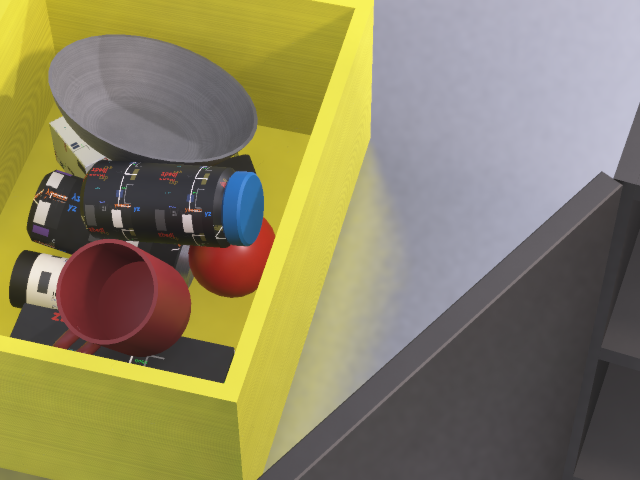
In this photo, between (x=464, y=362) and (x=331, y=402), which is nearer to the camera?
(x=464, y=362)

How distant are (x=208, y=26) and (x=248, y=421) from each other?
0.392m

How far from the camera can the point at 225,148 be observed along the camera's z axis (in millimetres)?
1409

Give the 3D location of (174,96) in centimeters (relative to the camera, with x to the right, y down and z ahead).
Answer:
(-12.4, -12.2, 146.1)

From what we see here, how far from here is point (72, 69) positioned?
141.7 centimetres

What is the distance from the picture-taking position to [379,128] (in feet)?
5.069

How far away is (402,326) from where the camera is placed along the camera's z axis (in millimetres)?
1411

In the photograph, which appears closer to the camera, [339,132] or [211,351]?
[211,351]

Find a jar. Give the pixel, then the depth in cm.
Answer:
(172,204), 129.0 cm

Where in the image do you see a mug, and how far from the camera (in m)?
(121, 300), 1.282 m

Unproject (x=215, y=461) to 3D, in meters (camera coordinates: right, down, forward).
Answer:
(-0.075, 0.159, 1.237)

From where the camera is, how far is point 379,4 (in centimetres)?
164.2

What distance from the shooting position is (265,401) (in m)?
1.276

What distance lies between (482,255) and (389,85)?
21.0 centimetres

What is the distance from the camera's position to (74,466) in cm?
129.9

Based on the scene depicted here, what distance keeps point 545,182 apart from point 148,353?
1.398 ft

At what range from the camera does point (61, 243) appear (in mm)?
1399

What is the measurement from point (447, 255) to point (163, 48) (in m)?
0.298

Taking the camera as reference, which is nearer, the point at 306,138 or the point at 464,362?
the point at 464,362
